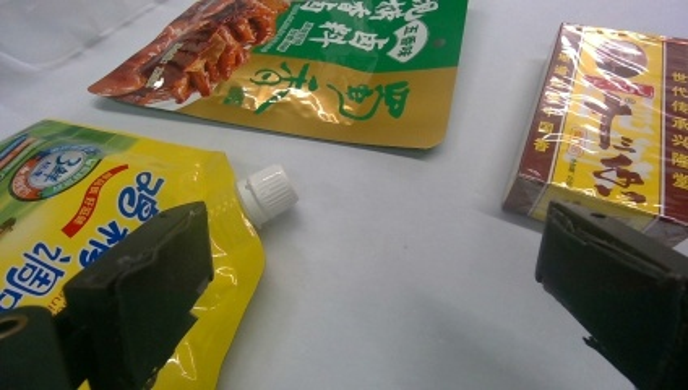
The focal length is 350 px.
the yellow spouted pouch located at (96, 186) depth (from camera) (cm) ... 15.8
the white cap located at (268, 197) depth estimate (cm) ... 14.4
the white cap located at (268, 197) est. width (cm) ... 2.0
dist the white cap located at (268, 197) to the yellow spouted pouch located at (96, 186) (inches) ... 3.2
